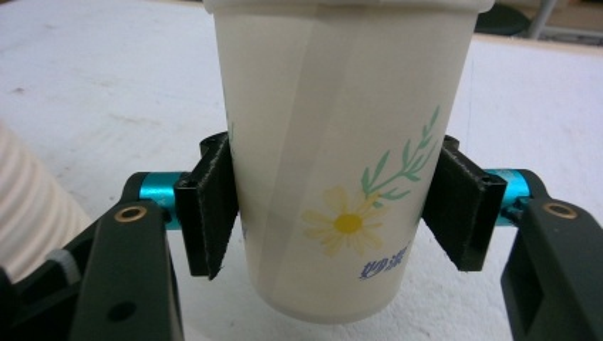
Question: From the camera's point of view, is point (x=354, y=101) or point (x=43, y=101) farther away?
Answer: point (x=43, y=101)

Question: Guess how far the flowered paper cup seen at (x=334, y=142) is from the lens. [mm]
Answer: 63

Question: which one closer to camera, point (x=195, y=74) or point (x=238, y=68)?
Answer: point (x=238, y=68)

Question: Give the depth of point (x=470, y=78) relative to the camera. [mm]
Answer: 259

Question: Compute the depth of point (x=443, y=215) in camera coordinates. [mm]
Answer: 85

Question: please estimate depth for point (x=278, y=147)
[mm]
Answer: 67

